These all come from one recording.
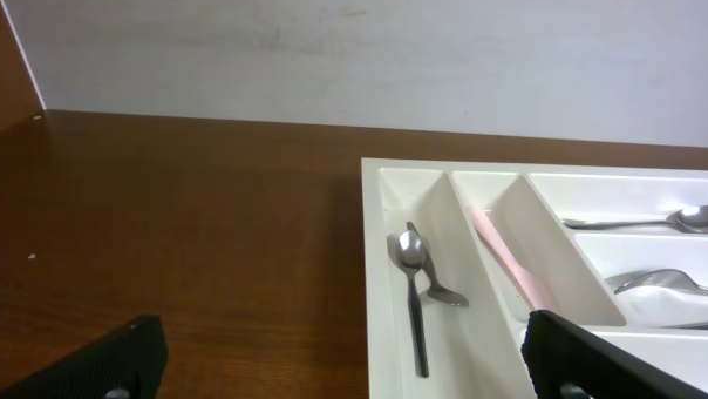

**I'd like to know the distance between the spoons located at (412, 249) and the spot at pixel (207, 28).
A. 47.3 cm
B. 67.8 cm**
A

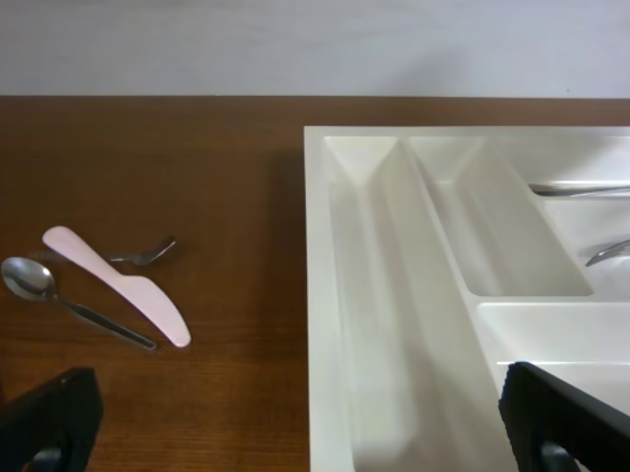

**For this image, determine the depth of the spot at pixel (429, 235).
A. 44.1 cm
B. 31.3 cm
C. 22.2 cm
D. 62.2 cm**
B

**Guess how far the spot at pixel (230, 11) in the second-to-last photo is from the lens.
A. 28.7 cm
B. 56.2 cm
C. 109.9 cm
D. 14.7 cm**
B

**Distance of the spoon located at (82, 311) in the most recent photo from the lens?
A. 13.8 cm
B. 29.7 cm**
B

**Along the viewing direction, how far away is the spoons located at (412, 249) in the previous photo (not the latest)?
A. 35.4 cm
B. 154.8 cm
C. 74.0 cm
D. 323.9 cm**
A

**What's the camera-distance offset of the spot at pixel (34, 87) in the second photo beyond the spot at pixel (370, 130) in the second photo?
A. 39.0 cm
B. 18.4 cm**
B

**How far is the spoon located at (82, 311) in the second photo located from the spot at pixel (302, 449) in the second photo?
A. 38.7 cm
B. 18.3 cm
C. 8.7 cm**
B

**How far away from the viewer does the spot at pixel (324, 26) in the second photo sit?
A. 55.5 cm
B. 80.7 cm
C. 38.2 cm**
A

